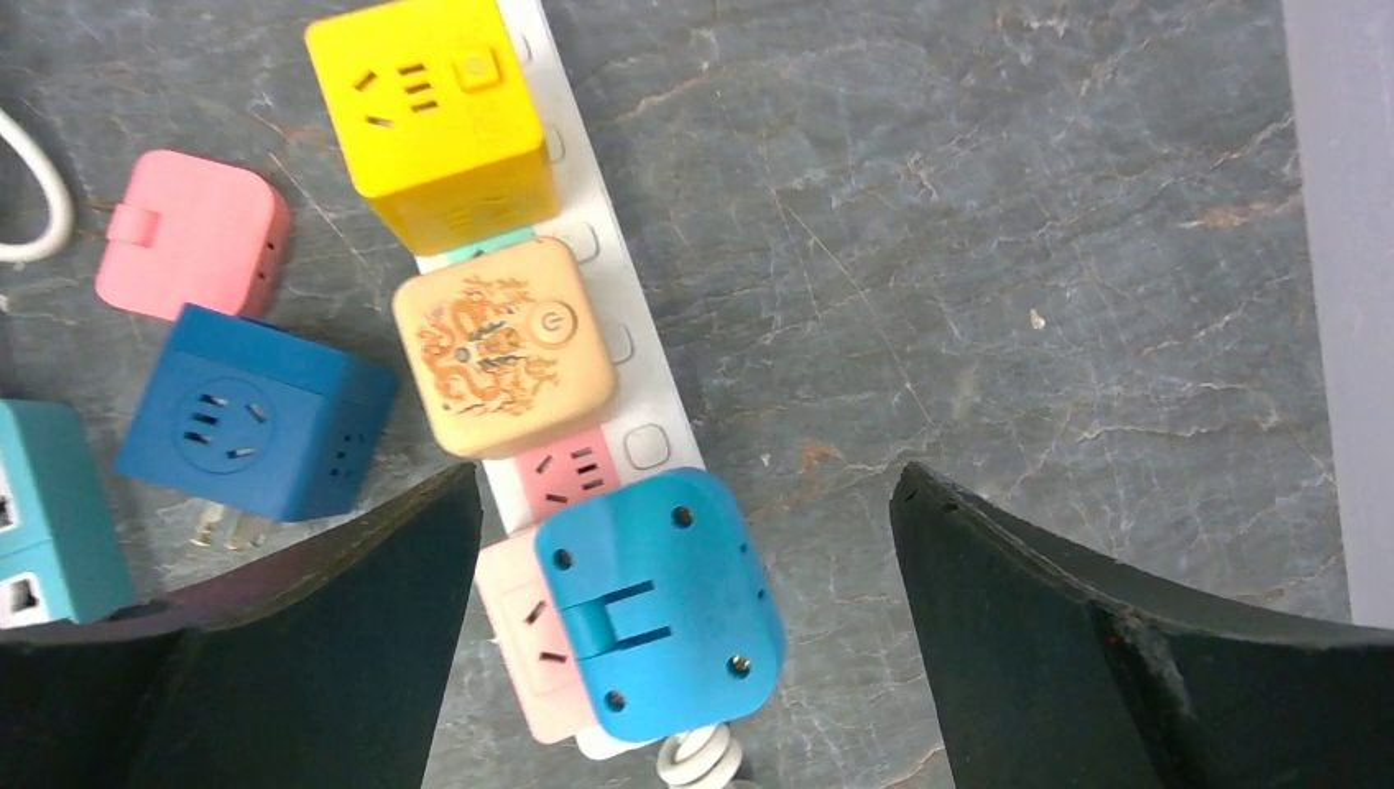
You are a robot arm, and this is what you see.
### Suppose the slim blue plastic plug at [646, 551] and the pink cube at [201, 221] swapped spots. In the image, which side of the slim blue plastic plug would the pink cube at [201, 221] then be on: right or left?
Right

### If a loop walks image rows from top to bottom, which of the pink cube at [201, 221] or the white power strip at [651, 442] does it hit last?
The white power strip

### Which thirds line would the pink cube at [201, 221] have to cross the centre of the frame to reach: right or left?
Right

